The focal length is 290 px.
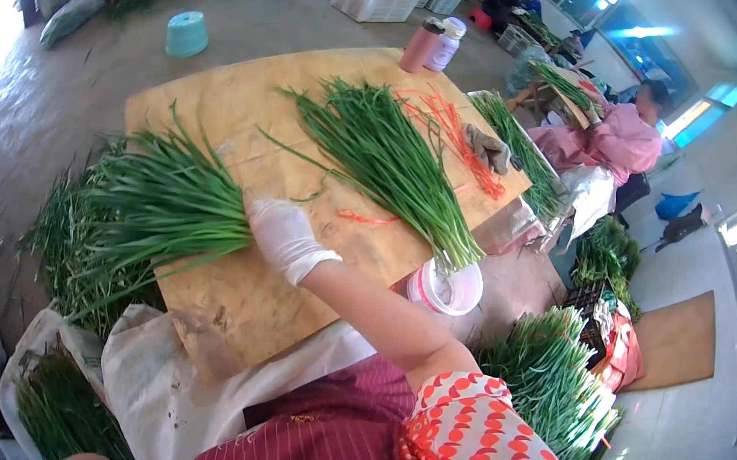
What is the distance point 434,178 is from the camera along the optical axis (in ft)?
1.717

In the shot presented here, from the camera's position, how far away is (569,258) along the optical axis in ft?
4.794

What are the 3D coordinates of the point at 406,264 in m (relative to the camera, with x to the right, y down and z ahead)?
(0.065, 0.059, 0.485)

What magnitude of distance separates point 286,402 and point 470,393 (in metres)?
0.246

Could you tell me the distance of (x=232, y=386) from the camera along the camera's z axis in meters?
0.311

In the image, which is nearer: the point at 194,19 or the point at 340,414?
the point at 340,414

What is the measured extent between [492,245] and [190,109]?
3.415 ft

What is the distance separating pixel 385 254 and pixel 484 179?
33.8 cm

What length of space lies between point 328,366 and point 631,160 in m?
1.636

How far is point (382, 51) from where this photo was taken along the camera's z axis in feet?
2.432

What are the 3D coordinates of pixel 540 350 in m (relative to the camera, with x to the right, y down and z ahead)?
(0.600, 0.419, 0.803)

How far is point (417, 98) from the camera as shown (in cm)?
70.3

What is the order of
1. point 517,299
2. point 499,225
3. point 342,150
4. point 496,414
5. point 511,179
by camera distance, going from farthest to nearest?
point 517,299, point 499,225, point 511,179, point 342,150, point 496,414

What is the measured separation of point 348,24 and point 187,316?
211.6 centimetres

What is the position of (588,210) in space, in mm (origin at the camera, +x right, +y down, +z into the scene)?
(1017, -91, 1033)

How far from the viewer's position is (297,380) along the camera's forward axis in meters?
0.348

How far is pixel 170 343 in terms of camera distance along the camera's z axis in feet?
1.182

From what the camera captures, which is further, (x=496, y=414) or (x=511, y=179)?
(x=511, y=179)

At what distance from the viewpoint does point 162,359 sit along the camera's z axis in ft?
1.110

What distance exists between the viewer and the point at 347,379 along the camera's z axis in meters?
0.398

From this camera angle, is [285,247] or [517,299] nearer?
[285,247]

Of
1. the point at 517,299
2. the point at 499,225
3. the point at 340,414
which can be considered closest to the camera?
the point at 340,414

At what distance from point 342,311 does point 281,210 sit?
14.0 cm
